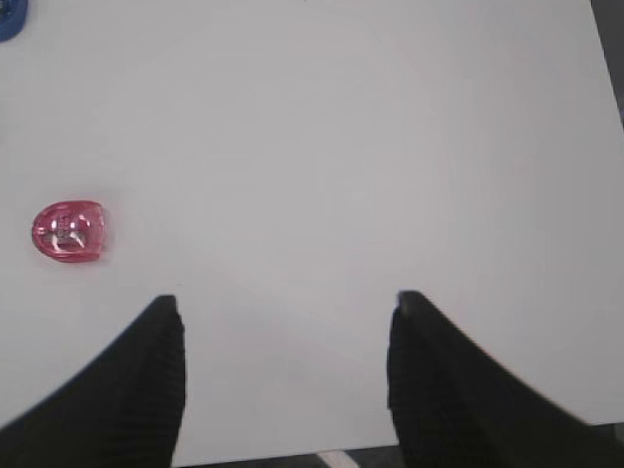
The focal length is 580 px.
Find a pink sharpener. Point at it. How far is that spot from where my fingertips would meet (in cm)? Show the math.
Where the fingertips would meet: pixel (284, 310), depth ≈ 12.1 cm
Pink sharpener: pixel (70, 232), depth ≈ 35.5 cm
Forward = object depth - fingertip depth = 35.5 - 12.1 = 23.4 cm
Right of the fingertips ≈ -13.3 cm
Down from the fingertips ≈ 0.1 cm
Total distance = √(forward² + right² + down²) = √(23.4² + (-13.3)² + 0.1²) = 26.9 cm
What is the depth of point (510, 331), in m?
0.38
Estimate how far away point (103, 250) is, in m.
0.37
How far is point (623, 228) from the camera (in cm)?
40.0
